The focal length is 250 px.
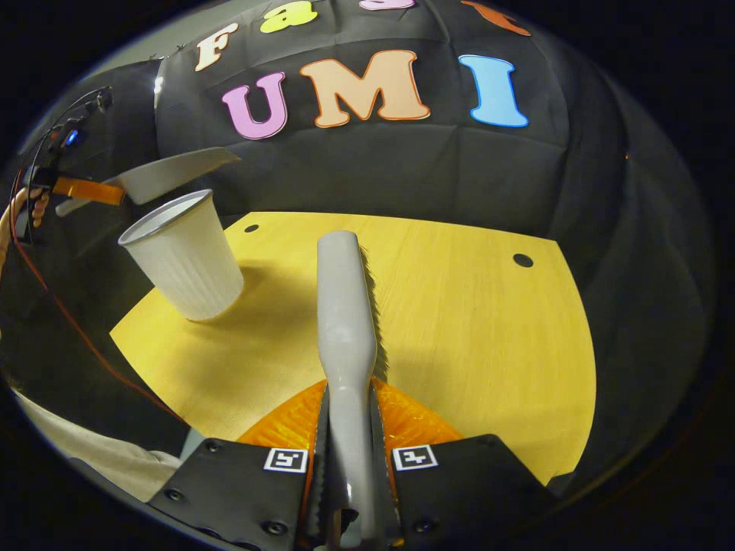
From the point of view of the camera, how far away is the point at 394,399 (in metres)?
0.114

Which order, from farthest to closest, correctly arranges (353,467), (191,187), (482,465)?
(191,187)
(353,467)
(482,465)

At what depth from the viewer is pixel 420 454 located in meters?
0.063

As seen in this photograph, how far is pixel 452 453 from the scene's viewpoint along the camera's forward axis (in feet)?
0.202

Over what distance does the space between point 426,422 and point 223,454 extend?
3.35 inches

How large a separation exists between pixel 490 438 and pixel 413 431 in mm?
34

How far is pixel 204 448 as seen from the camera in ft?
0.172

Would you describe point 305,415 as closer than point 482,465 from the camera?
No

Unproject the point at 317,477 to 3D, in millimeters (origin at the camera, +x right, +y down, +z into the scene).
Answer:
(-14, 74, 55)

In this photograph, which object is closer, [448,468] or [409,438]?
[448,468]

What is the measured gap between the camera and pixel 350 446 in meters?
0.087

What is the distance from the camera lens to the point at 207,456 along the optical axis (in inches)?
1.92

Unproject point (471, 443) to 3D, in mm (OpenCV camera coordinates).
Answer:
(40, 67, 66)

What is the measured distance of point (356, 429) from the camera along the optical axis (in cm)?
9.5

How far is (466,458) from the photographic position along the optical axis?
0.058 meters
